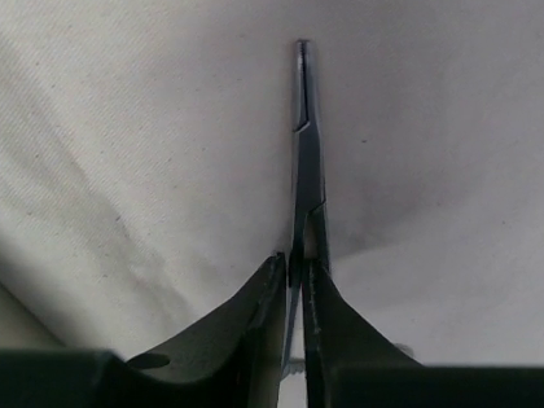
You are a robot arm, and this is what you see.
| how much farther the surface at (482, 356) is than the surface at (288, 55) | 0.07 meters |
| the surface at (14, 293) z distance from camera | 0.14 meters |
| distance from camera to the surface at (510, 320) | 0.17 meters |
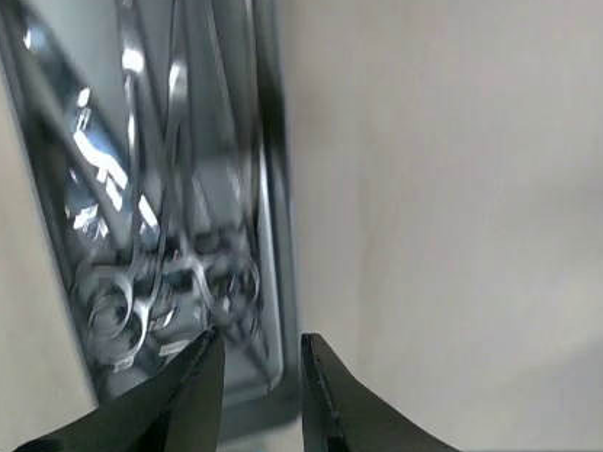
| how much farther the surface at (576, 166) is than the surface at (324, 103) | 0.07 meters |
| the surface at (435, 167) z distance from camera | 0.27 meters |
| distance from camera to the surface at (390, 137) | 0.25 meters |
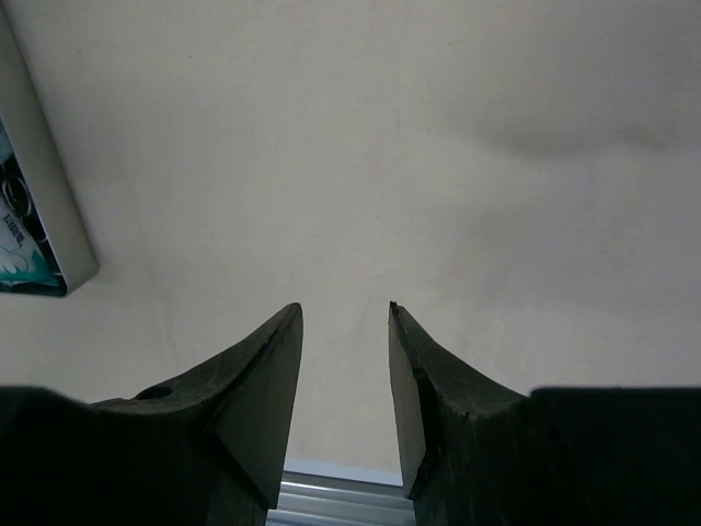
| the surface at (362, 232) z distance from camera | 0.27 meters |
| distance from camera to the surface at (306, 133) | 0.24 meters |
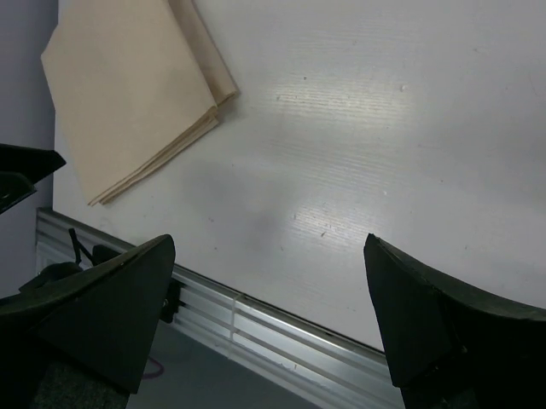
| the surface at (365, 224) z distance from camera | 0.36 meters |
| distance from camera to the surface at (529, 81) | 0.28 meters |
